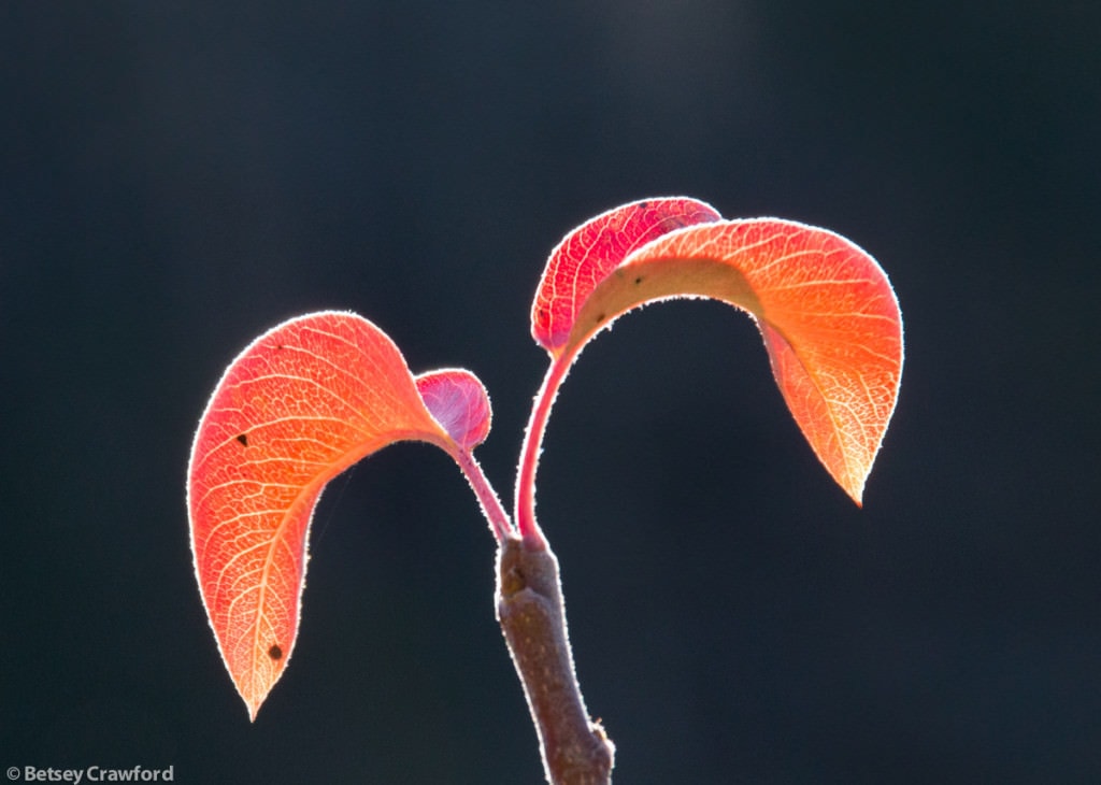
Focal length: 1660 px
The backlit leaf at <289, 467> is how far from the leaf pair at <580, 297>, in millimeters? ~32 millimeters
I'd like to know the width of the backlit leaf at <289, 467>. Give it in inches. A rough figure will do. ~1 inch
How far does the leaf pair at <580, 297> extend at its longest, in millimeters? ~65 millimeters
